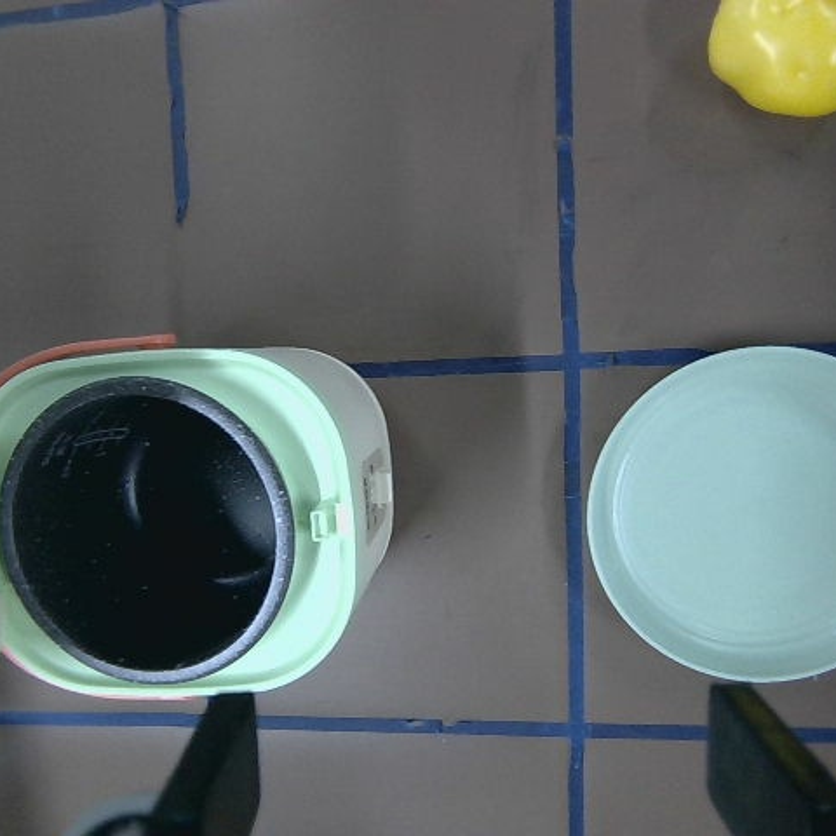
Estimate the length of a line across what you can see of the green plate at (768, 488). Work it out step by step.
Real size ≈ 20.0 cm
Edges: (766, 347), (766, 680)
Size in pixels = 680 - 347 = 333 px
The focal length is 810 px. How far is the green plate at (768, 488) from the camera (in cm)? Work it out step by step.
Distance from the camera = focal length · real size / size in pixels = 810 · 20.0 / 333 = 48.6 cm
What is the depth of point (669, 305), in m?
0.486
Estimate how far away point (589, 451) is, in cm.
50.3
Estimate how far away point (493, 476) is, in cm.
51.3
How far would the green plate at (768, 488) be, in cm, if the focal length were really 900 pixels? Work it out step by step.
Distance from the camera = focal length · real size / size in pixels = 900 · 20.0 / 333 = 54.1 cm
